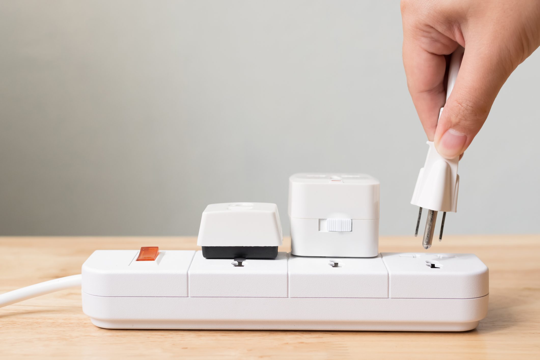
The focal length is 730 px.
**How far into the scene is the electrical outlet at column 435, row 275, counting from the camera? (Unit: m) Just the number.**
0.403

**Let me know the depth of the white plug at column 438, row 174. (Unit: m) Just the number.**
0.419

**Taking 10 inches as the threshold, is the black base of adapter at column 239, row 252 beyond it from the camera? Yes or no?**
yes

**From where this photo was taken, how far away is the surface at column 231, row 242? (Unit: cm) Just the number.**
42.6

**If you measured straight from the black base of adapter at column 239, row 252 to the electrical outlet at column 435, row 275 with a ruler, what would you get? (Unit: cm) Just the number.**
11.3

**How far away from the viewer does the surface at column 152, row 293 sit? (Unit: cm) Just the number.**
40.6

